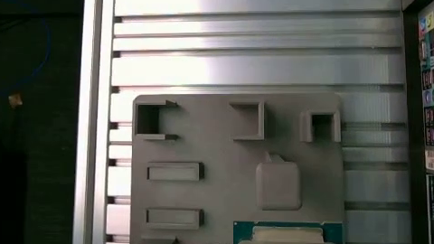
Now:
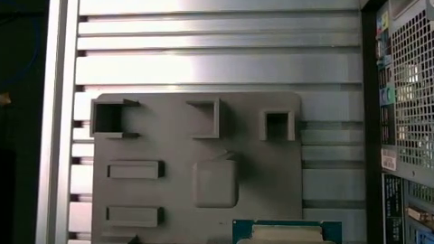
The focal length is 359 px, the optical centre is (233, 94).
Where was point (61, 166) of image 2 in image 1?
[98, 168]
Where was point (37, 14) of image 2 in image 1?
[49, 15]
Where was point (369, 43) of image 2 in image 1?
[412, 44]
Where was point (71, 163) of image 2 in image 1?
[108, 164]
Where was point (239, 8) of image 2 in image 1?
[277, 9]
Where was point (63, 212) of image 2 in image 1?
[100, 215]
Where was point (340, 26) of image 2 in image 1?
[380, 27]
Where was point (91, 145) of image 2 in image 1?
[129, 147]
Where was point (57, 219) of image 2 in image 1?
[94, 221]
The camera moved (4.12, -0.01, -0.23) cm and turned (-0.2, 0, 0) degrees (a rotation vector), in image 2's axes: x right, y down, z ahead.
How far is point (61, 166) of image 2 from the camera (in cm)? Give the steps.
Match in image 1: (98, 168)
Lens distortion: small
Without the rotation = (98, 168) rotated by (0.2, 0, 0) degrees = (98, 167)
Disparity in x = 98 − 61 = 37 px
Pixels from centre = 98 − 233 = -135 px
Depth = (focal length × move right − pixels from centre × move ahead) ÷ disparity = (359 × 4.12 − (-135) × (-0.23)) ÷ 37 = (1479.08 − 31.05) ÷ 37 = 1448.03 ÷ 37 = 39.1 cm
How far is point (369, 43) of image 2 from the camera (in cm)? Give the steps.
Match in image 1: (412, 44)
Lens distortion: small
Without the rotation = (412, 44) rotated by (0.2, 0, 0) degrees = (412, 43)
Disparity in x = 412 − 369 = 43 px
Pixels from centre = 412 − 233 = 179 px
Depth = (focal length × move right − pixels from centre × move ahead) ÷ disparity = (359 × 4.12 − 179 × (-0.23)) ÷ 43 = (1479.08 − (-41.17)) ÷ 43 = 1520.25 ÷ 43 = 35.4 cm
